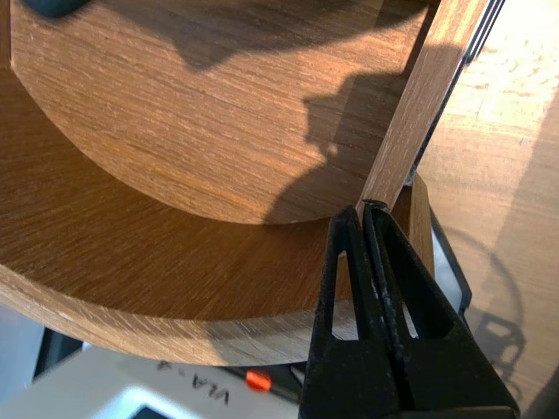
In this image, the depth of the spot at (482, 197) is roughly 24.8 inches.
Of the spot at (294, 74) and the spot at (453, 159), nearest the camera position is the spot at (294, 74).
The spot at (82, 68) appears at a camera distance of 9.3 inches.
